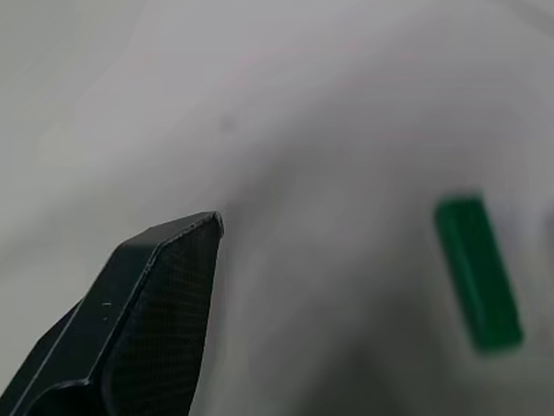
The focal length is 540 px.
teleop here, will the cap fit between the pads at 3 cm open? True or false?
True.

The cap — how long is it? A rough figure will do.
4 cm.

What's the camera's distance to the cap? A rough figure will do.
11 cm.

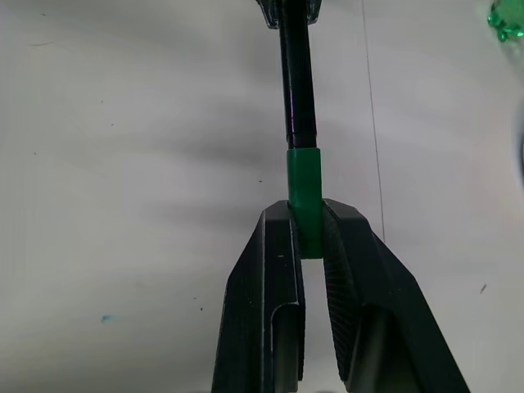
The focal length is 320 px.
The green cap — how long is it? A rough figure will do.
3 cm.

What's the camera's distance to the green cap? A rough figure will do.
9 cm.

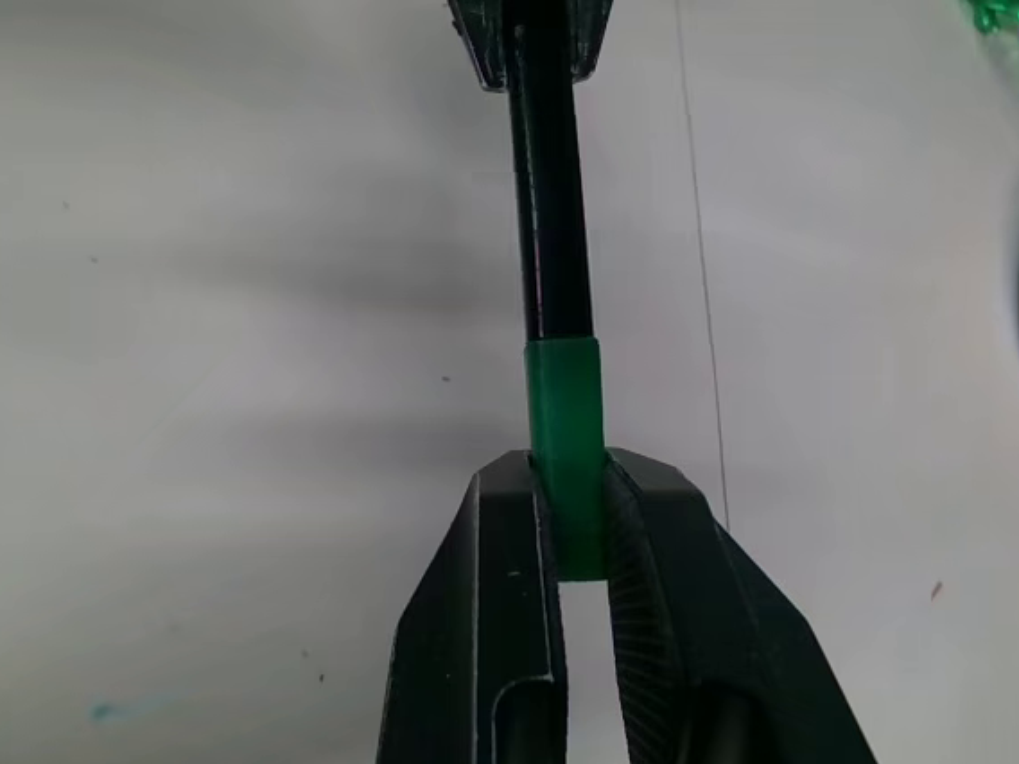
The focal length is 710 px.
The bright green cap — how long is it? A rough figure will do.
3 cm.

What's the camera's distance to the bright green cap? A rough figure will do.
9 cm.

